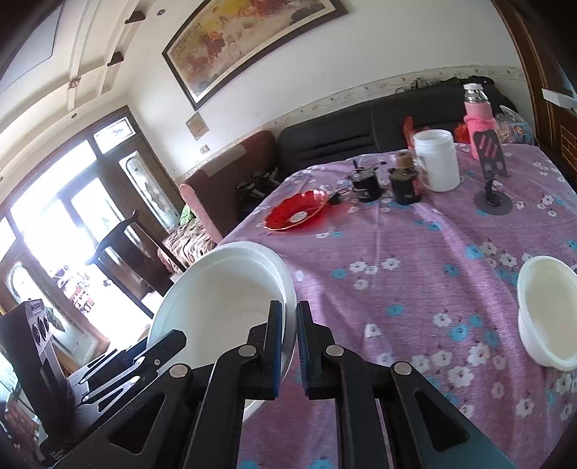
[request] Pixel column 386, row 275 and the dark jars near column 404, row 184: distance in feet? Format: JSON
[reply] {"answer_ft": 0.6}
[request] Depth-wise, which is further back, the dark jars near column 404, row 184 or pixel column 224, row 98? Format: JSON
[reply] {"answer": "pixel column 224, row 98"}
[request] Give me the depth of pixel column 162, row 154. (in feet) Format: JSON
[reply] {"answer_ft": 9.5}
[request] Determine whether pixel column 362, row 113 or pixel column 386, row 275 is closer to the camera. Format: JSON
[reply] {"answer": "pixel column 386, row 275"}
[request] Distance of pixel column 190, row 212 from the lens in feet? Format: JSON
[reply] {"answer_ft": 9.0}
